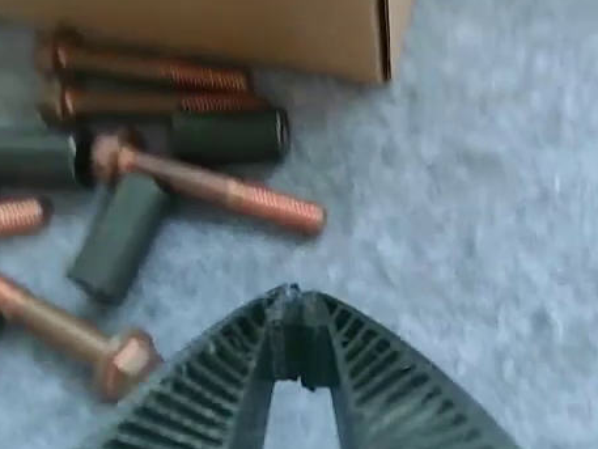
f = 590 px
Length of the dark sleeve located at [115, 234]?
(1) 18 millimeters (2) 38 millimeters
2
Give your best guess for how wide the dark sleeve located at [115, 234] is.
(1) 37 millimeters (2) 73 millimeters (3) 19 millimeters
3
Estimate the distance that separates the dark sleeve located at [115, 234] and the long bolt located at [206, 185].
(1) 18 millimeters (2) 30 millimeters (3) 11 millimeters (4) 49 millimeters
2
